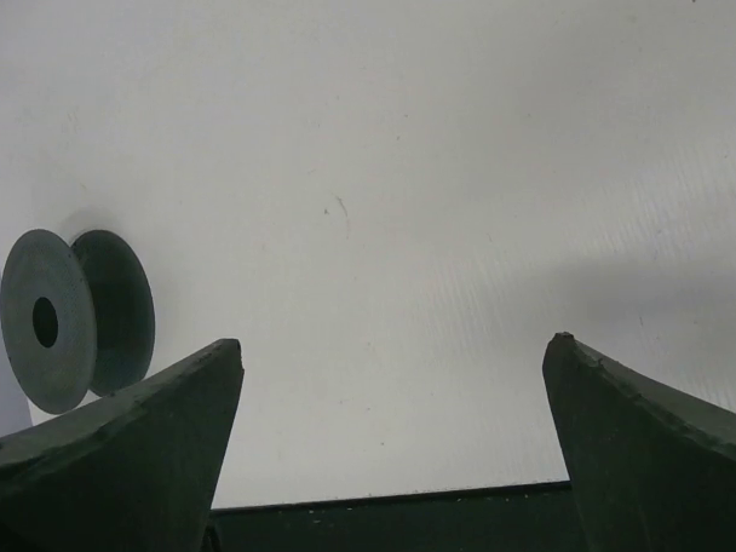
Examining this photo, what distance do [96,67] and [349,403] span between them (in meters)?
0.471

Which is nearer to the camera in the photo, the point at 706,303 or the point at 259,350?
the point at 706,303

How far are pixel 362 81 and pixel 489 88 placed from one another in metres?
0.104

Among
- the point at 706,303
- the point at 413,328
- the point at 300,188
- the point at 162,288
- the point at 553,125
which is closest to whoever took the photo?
the point at 706,303

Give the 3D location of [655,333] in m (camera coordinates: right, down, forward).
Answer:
(0.168, 0.033, 0.294)

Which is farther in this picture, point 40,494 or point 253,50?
point 253,50

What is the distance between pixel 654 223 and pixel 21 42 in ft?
2.514

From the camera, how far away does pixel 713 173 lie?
0.896ft

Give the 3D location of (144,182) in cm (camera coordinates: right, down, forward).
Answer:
(-23.2, -9.8, 55.8)

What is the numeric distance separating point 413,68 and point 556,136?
117 millimetres

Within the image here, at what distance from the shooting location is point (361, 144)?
1.319 ft

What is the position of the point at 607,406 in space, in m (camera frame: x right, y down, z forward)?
(0.048, 0.026, 0.102)

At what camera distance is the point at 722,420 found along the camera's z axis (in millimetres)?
82

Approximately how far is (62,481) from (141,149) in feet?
1.798

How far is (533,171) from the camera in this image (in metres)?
0.329

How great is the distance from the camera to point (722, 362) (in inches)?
10.85

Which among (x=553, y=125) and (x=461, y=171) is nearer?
(x=553, y=125)

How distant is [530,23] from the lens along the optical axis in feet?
1.064

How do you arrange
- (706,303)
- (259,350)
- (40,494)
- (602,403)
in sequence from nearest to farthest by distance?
1. (40,494)
2. (602,403)
3. (706,303)
4. (259,350)

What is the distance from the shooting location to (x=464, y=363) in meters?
0.364

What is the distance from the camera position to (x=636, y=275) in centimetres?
29.8

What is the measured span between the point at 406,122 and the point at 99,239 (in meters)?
0.405

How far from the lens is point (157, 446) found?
9.8 centimetres
